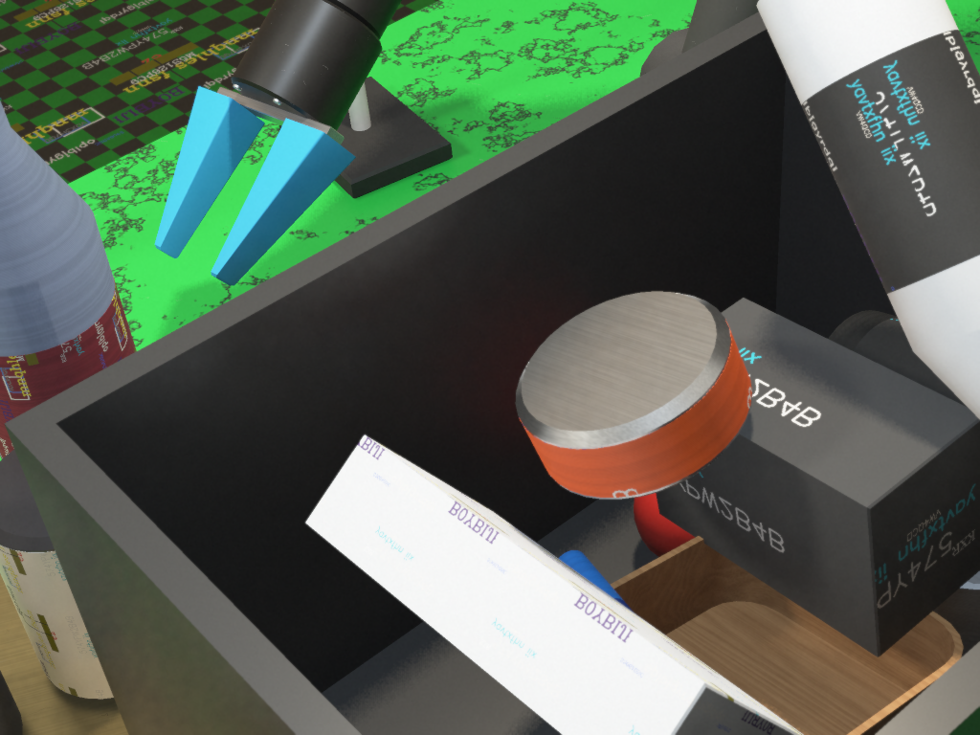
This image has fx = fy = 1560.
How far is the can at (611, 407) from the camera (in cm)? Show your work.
Actual size ≈ 8.2 cm
Opposite edges: (534, 446), (736, 345)
Size in the image = √((736 - 534)² + (446 - 345)²) = 226 px
Depth = focal length · actual size / size in the image = 1560 · 8.2 / 226 = 56.6 cm
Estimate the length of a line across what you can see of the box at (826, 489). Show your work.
Actual size ≈ 10.0 cm
Opposite edges: (777, 591), (887, 367)
Size in the image = √((887 - 777)² + (591 - 367)²) = 250 px
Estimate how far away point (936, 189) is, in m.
0.531
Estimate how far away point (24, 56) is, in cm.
280.0
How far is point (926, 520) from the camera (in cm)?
57.2
